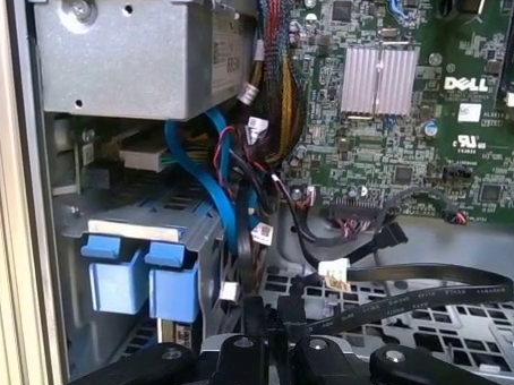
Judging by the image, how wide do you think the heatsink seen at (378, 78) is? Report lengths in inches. That'd be about 1.7 inches.
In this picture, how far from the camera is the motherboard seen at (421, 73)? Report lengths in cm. 28.6 centimetres.
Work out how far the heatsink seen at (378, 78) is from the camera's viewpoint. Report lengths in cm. Close to 28.4 centimetres.
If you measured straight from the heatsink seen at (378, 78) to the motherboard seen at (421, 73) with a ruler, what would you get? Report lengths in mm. About 29 millimetres apart.
